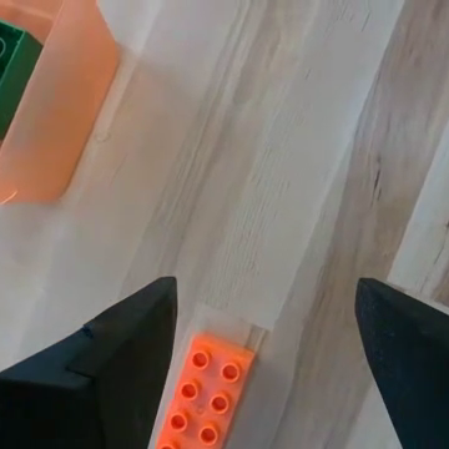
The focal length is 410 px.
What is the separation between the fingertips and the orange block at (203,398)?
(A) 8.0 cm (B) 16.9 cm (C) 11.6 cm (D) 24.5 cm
(C) 11.6 cm
